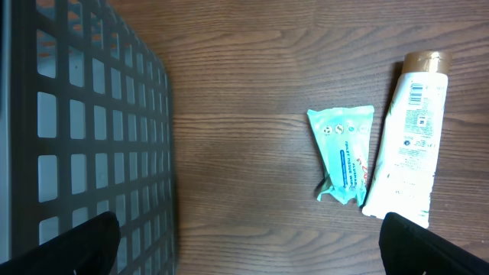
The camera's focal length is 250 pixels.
my fingertips and the green packet @ (340, 124): how far apart (centimetres)? No need to be exact. Answer in a sentence. Distance is 27 centimeters.
How far left or right of the fingertips is the barcode @ (416, 87) (centimetres)? No need to be exact. Tell me briefly. For the barcode @ (416, 87): 20 centimeters right.
How far forward along the gripper's axis does the barcode @ (416, 87) sit relative to the gripper's fingertips (centimetres)? No need to be exact. Tell me briefly. Something like 22 centimeters.
